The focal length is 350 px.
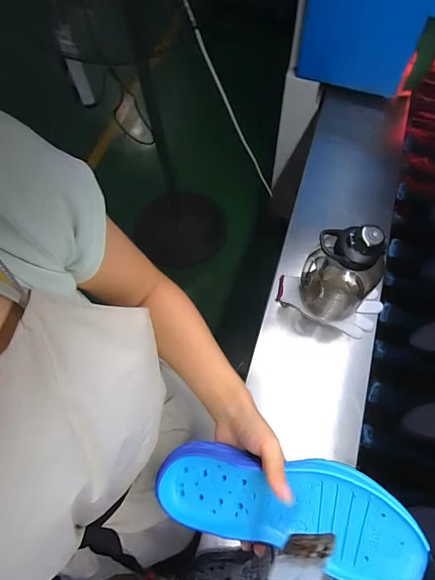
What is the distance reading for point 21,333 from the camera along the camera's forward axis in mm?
198

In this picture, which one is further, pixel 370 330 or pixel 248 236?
pixel 248 236

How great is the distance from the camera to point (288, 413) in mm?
655

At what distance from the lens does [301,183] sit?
0.864 metres

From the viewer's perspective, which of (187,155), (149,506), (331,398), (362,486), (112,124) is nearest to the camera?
(362,486)

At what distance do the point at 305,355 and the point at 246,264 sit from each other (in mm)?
945

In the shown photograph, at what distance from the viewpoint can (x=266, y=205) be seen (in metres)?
1.476

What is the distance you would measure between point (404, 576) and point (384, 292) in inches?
25.59

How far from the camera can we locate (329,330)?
2.269 feet

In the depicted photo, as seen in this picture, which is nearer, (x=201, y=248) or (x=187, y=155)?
(x=187, y=155)

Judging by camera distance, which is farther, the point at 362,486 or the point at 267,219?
the point at 267,219

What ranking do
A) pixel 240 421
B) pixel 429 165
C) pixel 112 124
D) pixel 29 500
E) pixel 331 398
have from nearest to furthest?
pixel 29 500 → pixel 240 421 → pixel 331 398 → pixel 429 165 → pixel 112 124

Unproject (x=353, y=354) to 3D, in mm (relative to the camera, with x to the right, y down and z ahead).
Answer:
(273, 130, 663)

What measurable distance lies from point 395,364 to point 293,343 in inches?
9.28

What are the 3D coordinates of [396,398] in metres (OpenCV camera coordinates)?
(0.366, 0.222, 0.658)

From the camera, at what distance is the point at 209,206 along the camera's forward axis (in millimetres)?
1552

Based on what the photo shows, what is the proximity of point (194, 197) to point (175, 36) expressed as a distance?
22.56 inches

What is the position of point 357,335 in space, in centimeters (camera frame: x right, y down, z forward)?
(28.7, 9.4, 67.9)

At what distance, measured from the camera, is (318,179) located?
0.872 meters

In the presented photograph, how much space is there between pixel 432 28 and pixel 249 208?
32.19 inches

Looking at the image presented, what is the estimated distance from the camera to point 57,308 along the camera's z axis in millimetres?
216

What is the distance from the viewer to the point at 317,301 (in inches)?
26.77

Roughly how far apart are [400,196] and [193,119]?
783 millimetres
